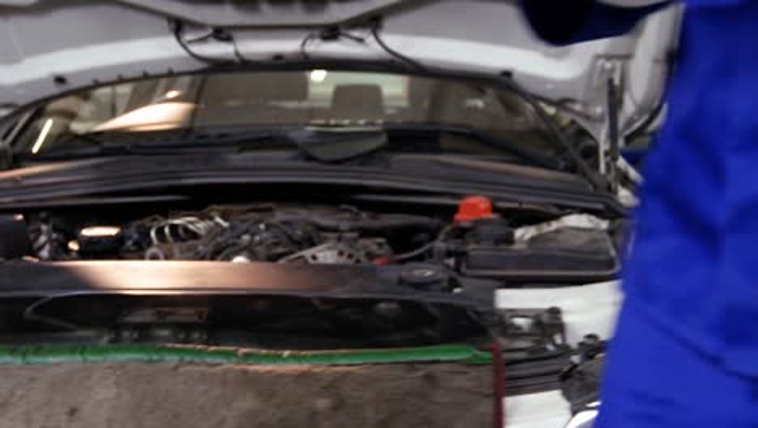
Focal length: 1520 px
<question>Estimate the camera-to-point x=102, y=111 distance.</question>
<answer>12.5 ft</answer>
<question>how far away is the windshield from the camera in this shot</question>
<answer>12.2 ft</answer>
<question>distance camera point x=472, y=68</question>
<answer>12.3 ft</answer>
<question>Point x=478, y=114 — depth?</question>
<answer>12.2 ft</answer>
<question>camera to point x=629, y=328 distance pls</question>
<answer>7.1 ft</answer>
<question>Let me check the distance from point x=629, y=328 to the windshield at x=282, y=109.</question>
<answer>5.6 ft</answer>
